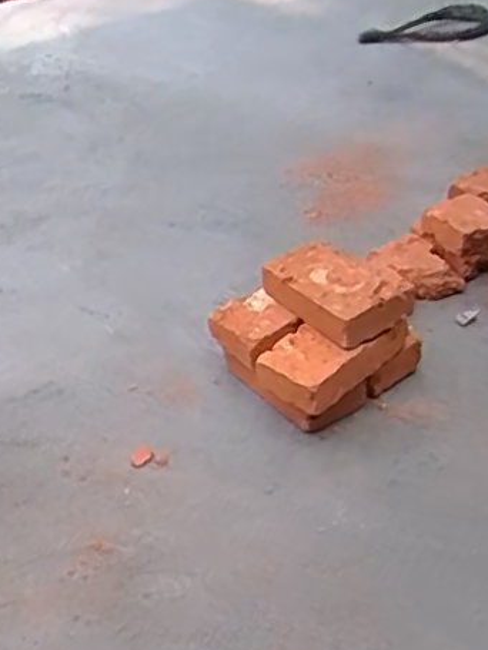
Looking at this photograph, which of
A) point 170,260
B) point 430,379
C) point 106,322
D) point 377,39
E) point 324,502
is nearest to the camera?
point 324,502

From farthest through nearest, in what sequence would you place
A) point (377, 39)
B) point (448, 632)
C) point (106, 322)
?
point (377, 39)
point (106, 322)
point (448, 632)

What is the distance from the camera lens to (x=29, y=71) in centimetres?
229.8

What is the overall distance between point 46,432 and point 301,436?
0.347m

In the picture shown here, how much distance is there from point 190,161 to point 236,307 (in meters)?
0.678

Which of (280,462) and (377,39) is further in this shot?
(377,39)

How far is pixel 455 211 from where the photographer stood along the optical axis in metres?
1.356

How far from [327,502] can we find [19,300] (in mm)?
682

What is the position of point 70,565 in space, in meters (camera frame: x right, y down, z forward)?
(-0.199, 0.275, 0.949)

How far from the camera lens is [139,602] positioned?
0.902 metres

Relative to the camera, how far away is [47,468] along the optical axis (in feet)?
3.539

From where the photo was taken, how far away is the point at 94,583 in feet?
3.042

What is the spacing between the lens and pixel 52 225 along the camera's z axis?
1.606 metres

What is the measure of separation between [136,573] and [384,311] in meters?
0.445

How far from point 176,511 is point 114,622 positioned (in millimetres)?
162

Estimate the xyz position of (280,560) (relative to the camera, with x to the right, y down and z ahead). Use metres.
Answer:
(0.041, 0.265, 0.927)

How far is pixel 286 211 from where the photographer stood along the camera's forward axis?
5.257 feet

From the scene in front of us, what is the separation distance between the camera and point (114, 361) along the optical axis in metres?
1.253

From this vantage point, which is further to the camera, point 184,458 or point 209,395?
point 209,395

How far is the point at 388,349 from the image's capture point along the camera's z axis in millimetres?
1100

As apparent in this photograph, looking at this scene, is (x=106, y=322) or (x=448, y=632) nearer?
(x=448, y=632)

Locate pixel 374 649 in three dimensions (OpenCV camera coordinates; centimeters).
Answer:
(13.2, 32.8, 82.8)

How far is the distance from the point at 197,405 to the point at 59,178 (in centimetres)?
81.1
